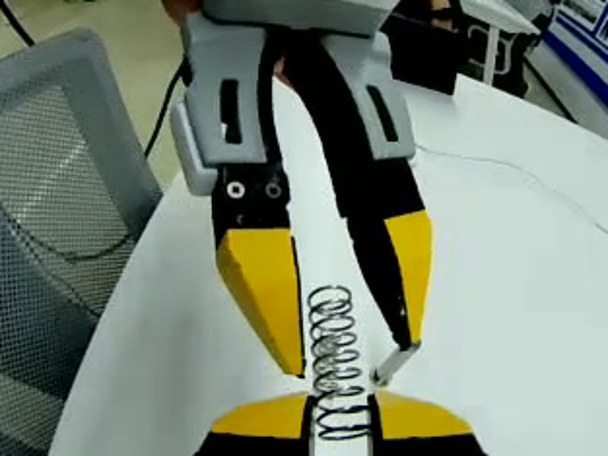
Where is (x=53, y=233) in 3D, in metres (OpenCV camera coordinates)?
(-0.194, 0.007, 0.273)

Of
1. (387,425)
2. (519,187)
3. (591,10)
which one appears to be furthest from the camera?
(591,10)

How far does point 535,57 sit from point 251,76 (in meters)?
4.988

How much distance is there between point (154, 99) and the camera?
1825mm

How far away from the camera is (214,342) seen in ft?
0.908

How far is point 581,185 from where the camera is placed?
1.912 feet

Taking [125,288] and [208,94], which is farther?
[125,288]

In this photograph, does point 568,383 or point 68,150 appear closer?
point 68,150

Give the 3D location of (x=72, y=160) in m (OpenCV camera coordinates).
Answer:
(-0.182, -0.050, 0.280)

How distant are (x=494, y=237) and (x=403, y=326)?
33.7cm

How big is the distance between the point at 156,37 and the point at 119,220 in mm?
2430

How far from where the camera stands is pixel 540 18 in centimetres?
197.9

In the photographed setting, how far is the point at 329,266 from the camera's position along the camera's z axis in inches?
13.68

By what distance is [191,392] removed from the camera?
0.247 metres

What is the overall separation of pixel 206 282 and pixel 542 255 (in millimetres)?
375

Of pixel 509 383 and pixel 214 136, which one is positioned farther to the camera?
pixel 509 383

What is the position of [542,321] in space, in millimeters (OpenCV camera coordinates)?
(238, 98, 355)

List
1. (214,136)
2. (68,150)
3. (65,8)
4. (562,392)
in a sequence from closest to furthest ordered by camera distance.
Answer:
(214,136), (68,150), (562,392), (65,8)

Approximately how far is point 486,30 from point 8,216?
2441 millimetres

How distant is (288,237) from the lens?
0.429ft

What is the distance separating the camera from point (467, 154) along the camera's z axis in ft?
1.772

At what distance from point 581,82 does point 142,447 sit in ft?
13.286

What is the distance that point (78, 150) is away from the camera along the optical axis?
28.3 cm
